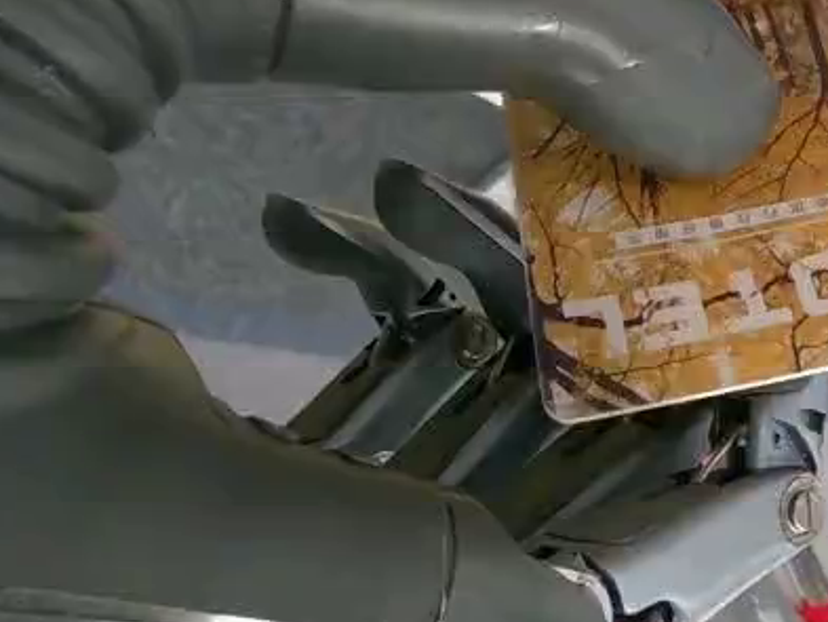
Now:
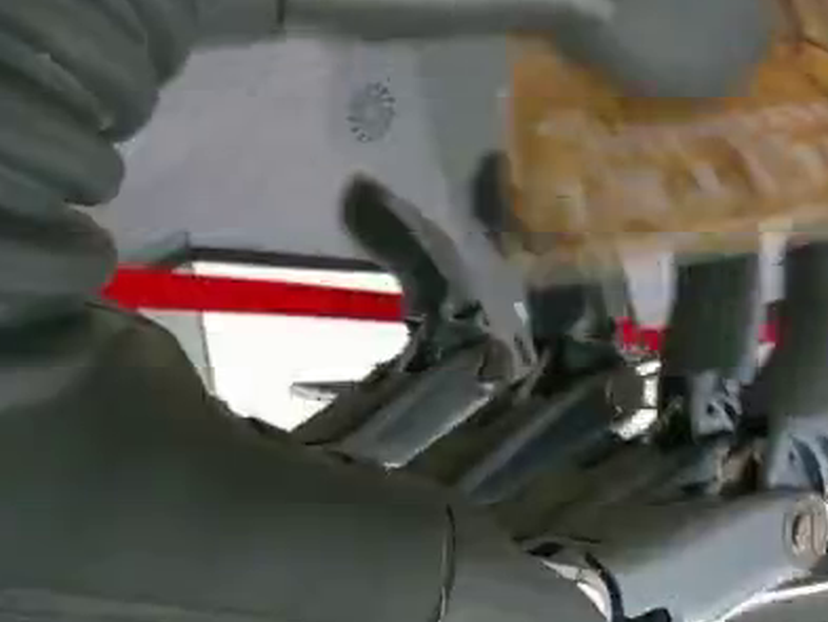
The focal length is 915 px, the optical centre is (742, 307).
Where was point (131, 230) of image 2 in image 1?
hidden
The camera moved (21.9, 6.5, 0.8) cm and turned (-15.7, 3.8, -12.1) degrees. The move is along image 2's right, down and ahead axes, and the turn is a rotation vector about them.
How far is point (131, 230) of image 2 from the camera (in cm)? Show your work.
In image 1: hidden, so can't triangulate
Estimated depth ≈ 277.8 cm
